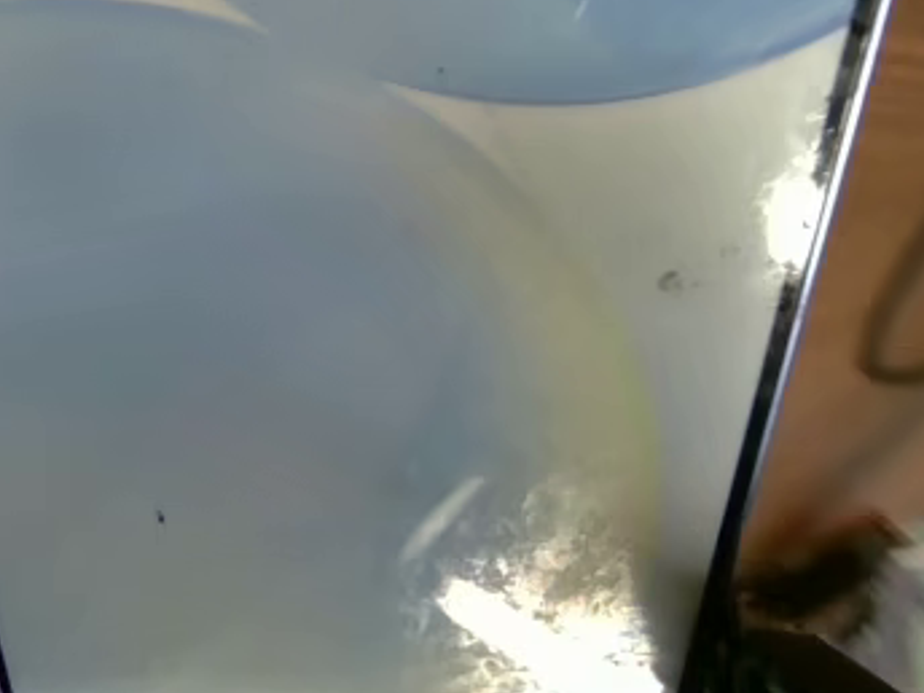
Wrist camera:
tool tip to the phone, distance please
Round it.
6cm
